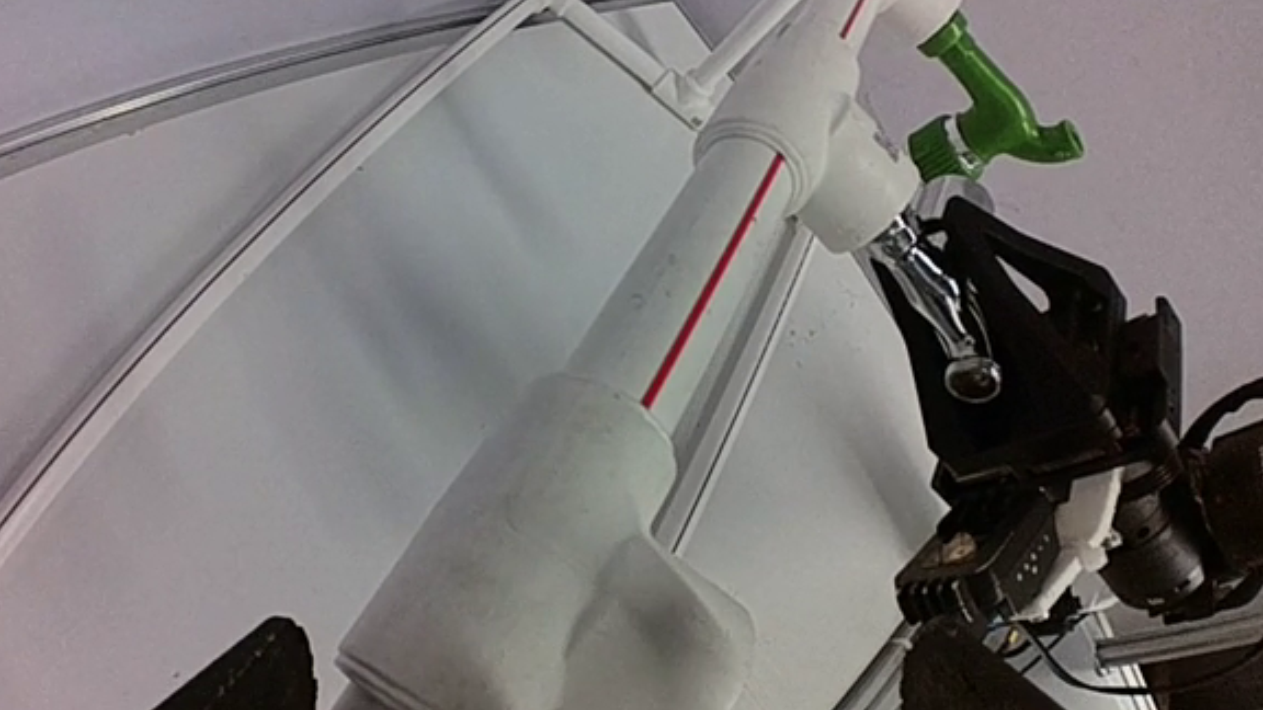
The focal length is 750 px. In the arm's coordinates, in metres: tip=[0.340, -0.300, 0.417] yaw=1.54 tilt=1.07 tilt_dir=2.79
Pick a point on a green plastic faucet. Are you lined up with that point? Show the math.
Green plastic faucet: pixel (998, 126)
Spot straight below the gripper: (574, 663)
Gap right in the image ≈ 0.214 m
Gap up in the image ≈ 0.221 m
Image right, in the arm's axes = (cos(yaw), sin(yaw)) = (cos(1.54), sin(1.54)) = (0.031, 1.000)
Image up, in the arm's axes = (-sin(yaw), cos(yaw)) = (-1.000, 0.031)
Move = gap right · image right + gap up · image up = 0.214 · (0.031, 1.000) + 0.221 · (-1.000, 0.031) = (-0.214, 0.221) m
Goal = tip + move = (0.340, -0.300) + (-0.214, 0.221) = (0.126, -0.079) m
Distance to move = √((-0.214)² + 0.221²) = 0.308 m
Lined up (within 0.02 m)? 0.308 ≥ 0.02, so no
